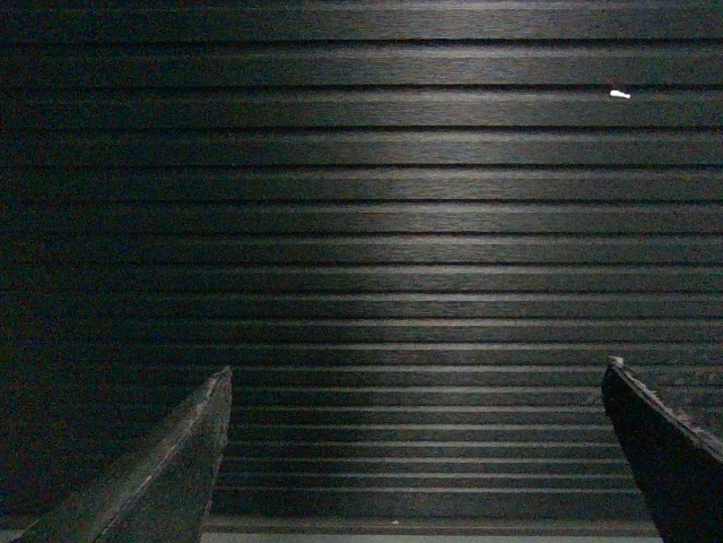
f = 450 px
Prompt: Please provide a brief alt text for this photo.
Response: Gripper fingers before a dark, dimly lit surface

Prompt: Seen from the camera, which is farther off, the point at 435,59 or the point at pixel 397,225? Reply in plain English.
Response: The point at pixel 397,225 is the farther one.

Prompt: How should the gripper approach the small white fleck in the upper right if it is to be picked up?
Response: Close the fingers gently and precisely around it, avoiding scraping the surface behind it.

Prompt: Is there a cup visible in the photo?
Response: No, there is not.

